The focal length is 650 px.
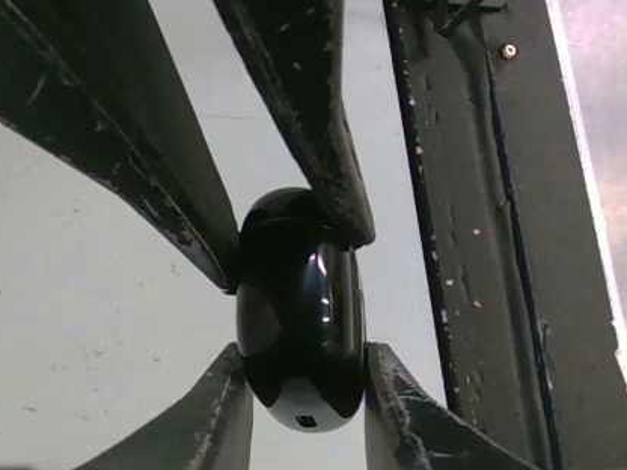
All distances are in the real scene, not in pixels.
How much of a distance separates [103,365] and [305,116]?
260 millimetres

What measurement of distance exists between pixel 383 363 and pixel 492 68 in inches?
13.67

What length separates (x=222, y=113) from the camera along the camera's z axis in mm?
374

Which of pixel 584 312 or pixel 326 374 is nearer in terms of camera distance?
pixel 326 374

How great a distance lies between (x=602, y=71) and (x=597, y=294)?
16.4 centimetres

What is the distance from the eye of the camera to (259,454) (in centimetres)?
32.7

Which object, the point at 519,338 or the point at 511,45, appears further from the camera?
the point at 511,45

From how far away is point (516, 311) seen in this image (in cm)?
39.0

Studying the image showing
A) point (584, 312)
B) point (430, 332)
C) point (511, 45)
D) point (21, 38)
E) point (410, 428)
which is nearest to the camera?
point (21, 38)

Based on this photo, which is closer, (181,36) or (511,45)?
(181,36)

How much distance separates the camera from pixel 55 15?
7.4 cm

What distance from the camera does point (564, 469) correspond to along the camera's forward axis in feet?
1.209

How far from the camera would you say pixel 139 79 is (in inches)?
3.50

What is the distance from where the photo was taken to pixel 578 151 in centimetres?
43.7

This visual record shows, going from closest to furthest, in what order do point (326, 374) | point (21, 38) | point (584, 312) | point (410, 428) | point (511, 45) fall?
point (21, 38) < point (410, 428) < point (326, 374) < point (584, 312) < point (511, 45)

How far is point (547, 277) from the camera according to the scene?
40.2 cm

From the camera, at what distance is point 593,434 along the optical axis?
0.381 meters

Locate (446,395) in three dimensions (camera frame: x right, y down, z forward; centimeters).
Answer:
(7.7, 9.3, 37.0)

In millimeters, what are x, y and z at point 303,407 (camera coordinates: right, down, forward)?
(-2, 34, 127)

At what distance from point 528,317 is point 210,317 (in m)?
0.193

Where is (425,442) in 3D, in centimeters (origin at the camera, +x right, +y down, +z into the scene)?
(1.6, 2.9, 9.0)

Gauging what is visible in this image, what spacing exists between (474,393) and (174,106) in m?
0.313

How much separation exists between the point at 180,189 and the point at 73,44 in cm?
3.1
